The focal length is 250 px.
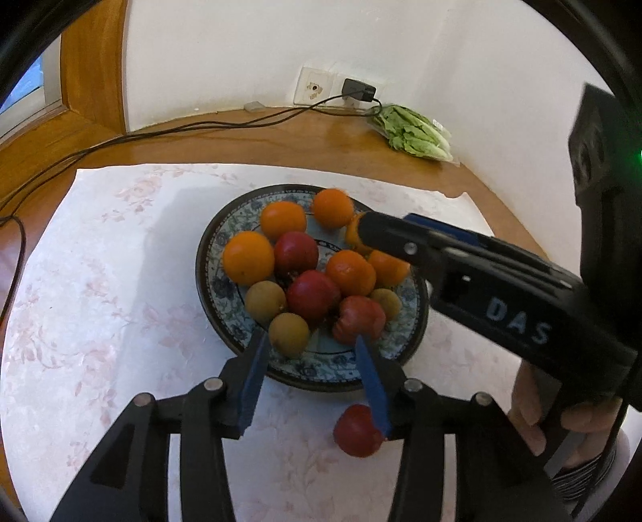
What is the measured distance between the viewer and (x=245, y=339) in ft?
0.444

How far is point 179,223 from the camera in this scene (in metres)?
0.183

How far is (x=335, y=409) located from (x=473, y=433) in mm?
101

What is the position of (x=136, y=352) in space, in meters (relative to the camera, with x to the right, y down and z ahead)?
(-0.108, 0.048, 0.119)

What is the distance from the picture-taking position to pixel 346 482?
0.109m

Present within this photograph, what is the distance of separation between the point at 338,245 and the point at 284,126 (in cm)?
28.1

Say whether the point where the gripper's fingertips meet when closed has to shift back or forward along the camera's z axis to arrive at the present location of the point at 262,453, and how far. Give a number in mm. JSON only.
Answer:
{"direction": "back", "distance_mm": 21}

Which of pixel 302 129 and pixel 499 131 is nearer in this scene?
pixel 302 129

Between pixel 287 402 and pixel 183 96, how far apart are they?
0.447 m

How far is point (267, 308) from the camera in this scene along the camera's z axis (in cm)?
13.7

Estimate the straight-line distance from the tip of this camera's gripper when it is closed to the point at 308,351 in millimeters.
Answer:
22

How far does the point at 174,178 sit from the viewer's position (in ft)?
0.717

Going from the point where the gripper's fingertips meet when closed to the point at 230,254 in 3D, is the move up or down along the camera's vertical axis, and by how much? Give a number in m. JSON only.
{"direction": "up", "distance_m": 0.047}

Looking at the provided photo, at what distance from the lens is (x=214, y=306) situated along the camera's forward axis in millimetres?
136

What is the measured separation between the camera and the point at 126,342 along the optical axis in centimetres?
11.9

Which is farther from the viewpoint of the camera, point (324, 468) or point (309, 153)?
point (309, 153)

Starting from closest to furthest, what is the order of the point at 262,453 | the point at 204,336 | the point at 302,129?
the point at 262,453 → the point at 204,336 → the point at 302,129

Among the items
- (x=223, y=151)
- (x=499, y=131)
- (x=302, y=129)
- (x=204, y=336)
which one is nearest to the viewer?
(x=204, y=336)

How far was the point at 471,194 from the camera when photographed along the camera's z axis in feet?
1.416

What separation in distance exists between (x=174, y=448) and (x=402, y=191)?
36.3cm

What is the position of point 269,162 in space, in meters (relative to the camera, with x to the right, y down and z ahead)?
(-0.053, -0.141, 0.283)

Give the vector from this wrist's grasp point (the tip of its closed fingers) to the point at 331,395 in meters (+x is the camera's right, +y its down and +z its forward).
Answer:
(0.013, 0.041, 0.010)

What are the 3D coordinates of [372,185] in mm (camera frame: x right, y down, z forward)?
(79, -114, 296)

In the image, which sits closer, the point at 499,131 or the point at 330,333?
the point at 330,333

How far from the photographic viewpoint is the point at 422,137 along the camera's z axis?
0.419m

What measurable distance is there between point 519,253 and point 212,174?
281 mm

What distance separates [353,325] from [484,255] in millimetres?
84
